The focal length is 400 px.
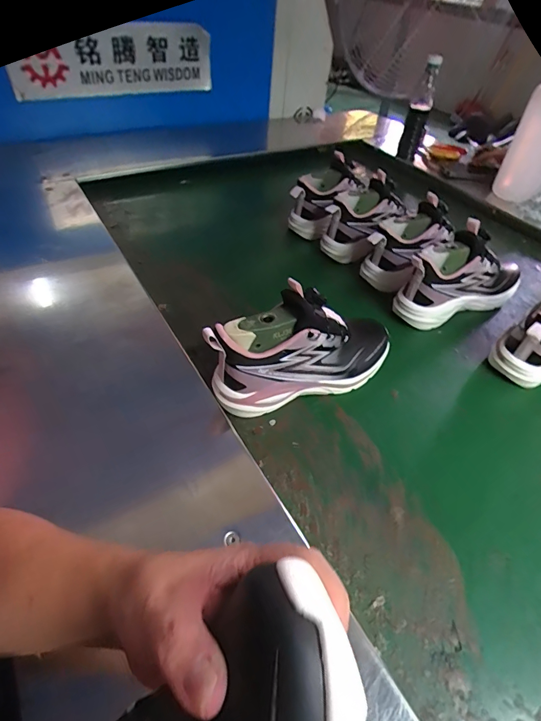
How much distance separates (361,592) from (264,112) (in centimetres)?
139.9

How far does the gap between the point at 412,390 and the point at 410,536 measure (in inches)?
7.83

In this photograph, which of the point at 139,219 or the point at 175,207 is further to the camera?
the point at 175,207

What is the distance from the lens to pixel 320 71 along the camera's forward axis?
110.8 cm

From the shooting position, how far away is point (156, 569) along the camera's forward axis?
20.7 centimetres

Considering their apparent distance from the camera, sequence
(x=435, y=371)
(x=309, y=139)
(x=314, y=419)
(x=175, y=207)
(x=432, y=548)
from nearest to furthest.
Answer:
(x=432, y=548) < (x=314, y=419) < (x=435, y=371) < (x=175, y=207) < (x=309, y=139)

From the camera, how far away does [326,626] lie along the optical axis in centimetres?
14.2

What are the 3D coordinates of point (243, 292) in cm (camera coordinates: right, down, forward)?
(-4.9, -12.3, 72.8)

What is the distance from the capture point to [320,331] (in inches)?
18.27

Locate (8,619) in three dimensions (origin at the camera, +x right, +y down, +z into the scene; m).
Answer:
(-0.163, 0.162, 0.251)

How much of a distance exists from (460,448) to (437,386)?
0.100 metres

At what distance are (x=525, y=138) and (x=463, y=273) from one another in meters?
0.441

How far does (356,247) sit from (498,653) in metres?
0.591

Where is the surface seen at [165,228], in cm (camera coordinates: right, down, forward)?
(-28.3, -35.4, 108.1)

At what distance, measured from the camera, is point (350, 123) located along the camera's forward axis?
1256mm

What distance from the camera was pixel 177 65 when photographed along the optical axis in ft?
3.083

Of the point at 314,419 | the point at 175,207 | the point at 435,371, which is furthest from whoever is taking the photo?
the point at 175,207

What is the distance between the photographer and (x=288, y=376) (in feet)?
1.549

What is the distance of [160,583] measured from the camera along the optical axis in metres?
0.196

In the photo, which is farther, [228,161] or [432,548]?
[228,161]

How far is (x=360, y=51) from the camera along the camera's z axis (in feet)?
3.933

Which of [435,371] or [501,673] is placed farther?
[435,371]

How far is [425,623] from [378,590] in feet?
0.149
